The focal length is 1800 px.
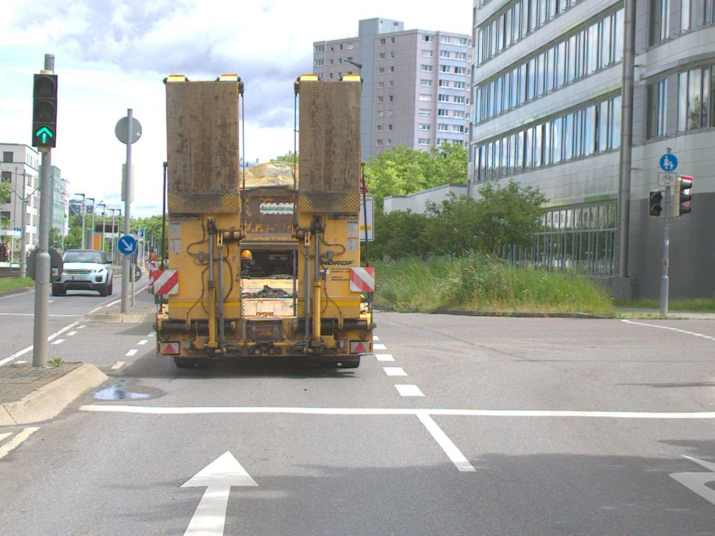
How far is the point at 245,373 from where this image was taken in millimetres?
21891

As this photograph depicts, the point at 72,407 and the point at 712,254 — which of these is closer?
the point at 72,407

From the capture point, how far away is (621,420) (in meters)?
16.5

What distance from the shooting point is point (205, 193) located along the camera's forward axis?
2026 centimetres

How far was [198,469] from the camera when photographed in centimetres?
1248

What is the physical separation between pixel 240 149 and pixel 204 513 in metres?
10.2

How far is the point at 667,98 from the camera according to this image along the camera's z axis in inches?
2548

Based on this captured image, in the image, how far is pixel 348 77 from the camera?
2041 cm

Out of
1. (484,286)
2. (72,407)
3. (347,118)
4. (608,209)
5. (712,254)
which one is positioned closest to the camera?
(72,407)

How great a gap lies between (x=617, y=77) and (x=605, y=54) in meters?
2.83

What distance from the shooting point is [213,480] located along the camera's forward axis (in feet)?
38.7

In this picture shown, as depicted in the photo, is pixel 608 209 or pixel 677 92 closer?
pixel 677 92

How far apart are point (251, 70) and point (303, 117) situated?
0.88 meters

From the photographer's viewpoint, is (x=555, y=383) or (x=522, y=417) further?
(x=555, y=383)

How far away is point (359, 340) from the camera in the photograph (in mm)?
20597

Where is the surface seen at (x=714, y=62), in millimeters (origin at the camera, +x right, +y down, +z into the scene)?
(11403, -6536, 57986)

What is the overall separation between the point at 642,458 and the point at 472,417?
319cm

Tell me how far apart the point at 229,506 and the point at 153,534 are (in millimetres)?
1062

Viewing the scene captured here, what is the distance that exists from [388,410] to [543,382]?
415 centimetres

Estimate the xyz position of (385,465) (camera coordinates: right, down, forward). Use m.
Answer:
(0.20, 1.39, 12.82)

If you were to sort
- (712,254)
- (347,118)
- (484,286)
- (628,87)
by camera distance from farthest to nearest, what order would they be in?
(628,87) → (712,254) → (484,286) → (347,118)

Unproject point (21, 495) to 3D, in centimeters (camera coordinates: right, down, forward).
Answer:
(-207, 139, 1106)

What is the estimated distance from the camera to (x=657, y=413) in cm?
1716
